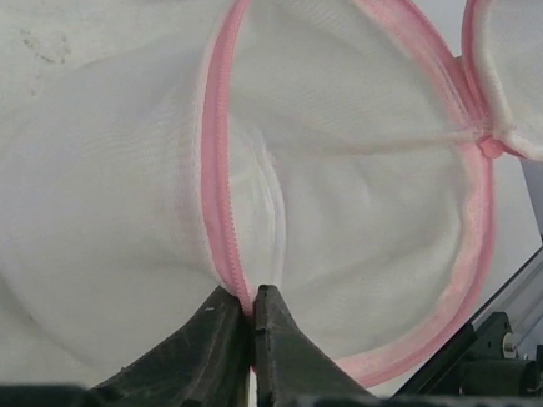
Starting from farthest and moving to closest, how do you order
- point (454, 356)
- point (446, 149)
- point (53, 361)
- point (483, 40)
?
1. point (454, 356)
2. point (53, 361)
3. point (446, 149)
4. point (483, 40)

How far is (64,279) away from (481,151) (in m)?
0.19

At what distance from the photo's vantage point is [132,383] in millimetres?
78

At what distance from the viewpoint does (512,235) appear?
1.962ft

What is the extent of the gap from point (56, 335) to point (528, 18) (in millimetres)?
244

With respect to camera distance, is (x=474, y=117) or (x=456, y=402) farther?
(x=474, y=117)

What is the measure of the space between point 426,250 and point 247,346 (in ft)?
0.48

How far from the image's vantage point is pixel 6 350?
245mm

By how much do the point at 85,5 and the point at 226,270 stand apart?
224 mm

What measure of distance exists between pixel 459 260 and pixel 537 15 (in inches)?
4.17

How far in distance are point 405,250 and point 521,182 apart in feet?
1.45

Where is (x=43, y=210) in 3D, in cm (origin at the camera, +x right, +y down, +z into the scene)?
(-9.9, 0.3, 23.4)

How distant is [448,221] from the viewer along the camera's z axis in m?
0.25

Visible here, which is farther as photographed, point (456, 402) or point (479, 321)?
point (479, 321)

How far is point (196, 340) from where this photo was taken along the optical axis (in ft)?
0.32

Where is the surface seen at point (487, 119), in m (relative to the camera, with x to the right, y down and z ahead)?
(0.090, -0.035, 0.228)

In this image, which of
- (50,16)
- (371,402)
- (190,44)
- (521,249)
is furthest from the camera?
(521,249)

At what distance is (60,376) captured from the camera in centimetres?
25.9

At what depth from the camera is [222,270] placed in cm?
13.7

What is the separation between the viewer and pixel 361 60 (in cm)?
22.6

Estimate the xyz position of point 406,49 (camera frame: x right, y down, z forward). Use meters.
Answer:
(0.054, -0.061, 0.218)

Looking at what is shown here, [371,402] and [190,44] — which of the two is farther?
[190,44]

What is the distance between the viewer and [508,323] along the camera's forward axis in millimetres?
551
